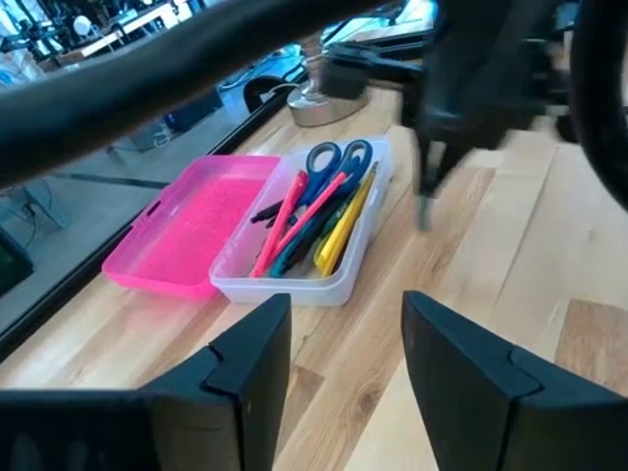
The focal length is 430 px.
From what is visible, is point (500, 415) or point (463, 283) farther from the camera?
point (463, 283)

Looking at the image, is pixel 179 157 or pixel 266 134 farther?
pixel 179 157

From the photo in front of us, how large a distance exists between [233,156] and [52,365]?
0.313 meters

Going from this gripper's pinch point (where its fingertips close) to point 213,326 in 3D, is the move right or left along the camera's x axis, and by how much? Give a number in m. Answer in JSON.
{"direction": "left", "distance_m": 0.100}

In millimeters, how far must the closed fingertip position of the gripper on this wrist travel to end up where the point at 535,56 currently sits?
178

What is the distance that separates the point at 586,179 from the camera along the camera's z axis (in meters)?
0.361

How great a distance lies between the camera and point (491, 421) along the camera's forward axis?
0.063 metres

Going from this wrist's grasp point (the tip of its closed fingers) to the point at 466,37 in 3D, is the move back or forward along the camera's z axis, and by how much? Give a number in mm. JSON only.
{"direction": "forward", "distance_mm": 103}

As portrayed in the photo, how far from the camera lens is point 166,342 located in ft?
1.272

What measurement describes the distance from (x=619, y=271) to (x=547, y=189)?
0.343ft

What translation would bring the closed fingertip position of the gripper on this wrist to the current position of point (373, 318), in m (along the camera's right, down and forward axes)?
(0.037, 0.044, 0.219)

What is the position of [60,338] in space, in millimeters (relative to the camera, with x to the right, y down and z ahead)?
(-272, 110, 449)

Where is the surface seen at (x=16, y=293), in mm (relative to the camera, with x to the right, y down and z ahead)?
(-1754, 343, 2454)

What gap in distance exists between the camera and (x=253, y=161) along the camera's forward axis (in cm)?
54.5

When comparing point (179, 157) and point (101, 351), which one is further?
point (179, 157)

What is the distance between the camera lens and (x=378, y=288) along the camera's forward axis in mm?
350

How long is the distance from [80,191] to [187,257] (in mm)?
3349

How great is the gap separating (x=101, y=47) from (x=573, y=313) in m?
3.667

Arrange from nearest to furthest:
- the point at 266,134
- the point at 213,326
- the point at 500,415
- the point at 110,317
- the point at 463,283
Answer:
the point at 500,415 → the point at 463,283 → the point at 213,326 → the point at 110,317 → the point at 266,134

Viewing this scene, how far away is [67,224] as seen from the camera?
115.90 inches

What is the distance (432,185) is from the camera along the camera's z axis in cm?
32.3

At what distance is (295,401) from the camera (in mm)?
296

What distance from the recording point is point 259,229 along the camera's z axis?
43.7cm

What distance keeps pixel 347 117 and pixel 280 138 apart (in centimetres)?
10.8

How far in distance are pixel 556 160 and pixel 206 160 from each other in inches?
16.31

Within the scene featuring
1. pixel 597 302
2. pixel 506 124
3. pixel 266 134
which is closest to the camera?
pixel 506 124

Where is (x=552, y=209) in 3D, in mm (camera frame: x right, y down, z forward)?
(196, -21, 348)
